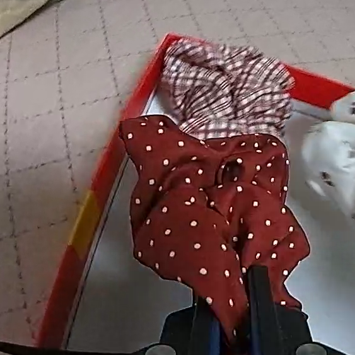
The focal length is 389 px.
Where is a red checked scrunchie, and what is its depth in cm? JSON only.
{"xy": [226, 95], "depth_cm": 19.1}
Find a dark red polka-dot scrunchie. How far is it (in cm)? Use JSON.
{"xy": [207, 198], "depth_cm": 12.8}
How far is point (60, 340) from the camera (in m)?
0.132
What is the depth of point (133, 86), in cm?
22.6
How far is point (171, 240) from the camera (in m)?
0.111
